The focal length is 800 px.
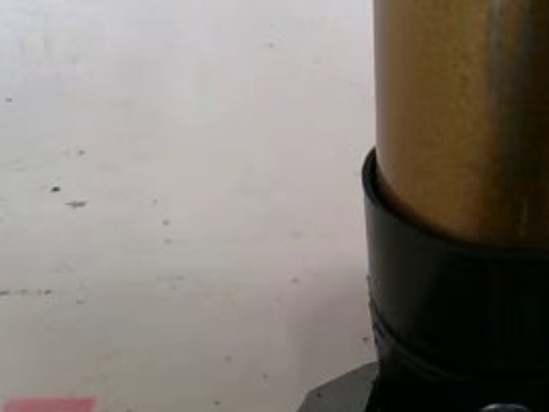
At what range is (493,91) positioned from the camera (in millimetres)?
63

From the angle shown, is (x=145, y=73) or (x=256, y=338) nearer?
(x=256, y=338)

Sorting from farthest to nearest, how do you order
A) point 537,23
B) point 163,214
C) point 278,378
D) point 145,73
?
point 145,73 → point 163,214 → point 278,378 → point 537,23

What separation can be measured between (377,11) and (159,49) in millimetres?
123

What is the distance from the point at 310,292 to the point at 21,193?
56 millimetres

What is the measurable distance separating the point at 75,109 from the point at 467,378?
4.54 inches

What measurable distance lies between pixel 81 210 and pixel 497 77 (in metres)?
0.096

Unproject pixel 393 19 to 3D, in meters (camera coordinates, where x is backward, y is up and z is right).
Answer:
(-0.068, 0.015, 0.010)

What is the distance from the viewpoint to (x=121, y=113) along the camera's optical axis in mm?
168

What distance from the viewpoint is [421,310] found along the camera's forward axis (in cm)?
7.5

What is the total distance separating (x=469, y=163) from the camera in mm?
66

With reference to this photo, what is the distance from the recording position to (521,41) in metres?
0.060

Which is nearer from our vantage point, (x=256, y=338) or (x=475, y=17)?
(x=475, y=17)

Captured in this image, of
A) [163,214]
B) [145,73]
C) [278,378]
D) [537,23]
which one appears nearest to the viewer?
[537,23]

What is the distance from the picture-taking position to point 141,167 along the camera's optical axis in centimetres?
15.3

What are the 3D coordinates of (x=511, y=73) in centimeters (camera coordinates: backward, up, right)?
(-6.1, 1.0, 1.9)

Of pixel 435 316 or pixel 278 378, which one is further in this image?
pixel 278 378

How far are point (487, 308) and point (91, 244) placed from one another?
0.082m

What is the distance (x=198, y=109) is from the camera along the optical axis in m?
0.169

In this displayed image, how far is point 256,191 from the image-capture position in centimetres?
14.7

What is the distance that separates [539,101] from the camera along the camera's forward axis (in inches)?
2.43

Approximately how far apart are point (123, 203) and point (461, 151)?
0.089 metres

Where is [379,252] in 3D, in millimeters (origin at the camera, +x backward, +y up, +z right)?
(-77, -5, 10)
